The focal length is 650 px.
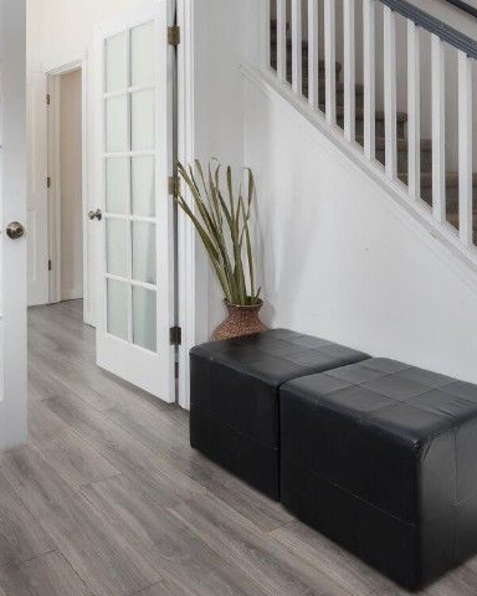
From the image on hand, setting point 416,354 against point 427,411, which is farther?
point 416,354

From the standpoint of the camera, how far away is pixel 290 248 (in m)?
3.02

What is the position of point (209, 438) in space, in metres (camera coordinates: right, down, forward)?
(-0.12, 0.56, 2.60)

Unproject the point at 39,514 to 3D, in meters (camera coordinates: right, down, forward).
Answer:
(-0.68, 0.74, 2.20)

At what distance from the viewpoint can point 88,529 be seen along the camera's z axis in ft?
6.89

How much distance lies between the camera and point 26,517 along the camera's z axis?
2.18 meters

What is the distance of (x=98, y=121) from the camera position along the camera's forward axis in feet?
12.3

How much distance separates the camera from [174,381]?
328 cm

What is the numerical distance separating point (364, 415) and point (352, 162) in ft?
3.77

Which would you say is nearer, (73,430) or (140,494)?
(140,494)

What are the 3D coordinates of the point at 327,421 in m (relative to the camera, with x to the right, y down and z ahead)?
(0.27, 0.38, 2.00)

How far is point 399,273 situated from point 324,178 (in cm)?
56

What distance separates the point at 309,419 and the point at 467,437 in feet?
1.56

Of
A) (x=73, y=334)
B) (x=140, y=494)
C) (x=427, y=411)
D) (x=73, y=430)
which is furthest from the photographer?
(x=73, y=334)

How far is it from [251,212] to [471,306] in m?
1.31

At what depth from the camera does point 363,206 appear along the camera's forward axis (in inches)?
103

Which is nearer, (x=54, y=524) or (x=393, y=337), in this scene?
(x=54, y=524)

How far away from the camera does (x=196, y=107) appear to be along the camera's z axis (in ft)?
10.1

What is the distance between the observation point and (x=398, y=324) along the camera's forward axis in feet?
8.28

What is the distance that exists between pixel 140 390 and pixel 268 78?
172 centimetres

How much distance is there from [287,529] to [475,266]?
3.57 feet

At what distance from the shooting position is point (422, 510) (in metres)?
1.75

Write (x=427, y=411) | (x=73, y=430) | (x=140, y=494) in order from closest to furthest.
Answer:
(x=427, y=411), (x=140, y=494), (x=73, y=430)
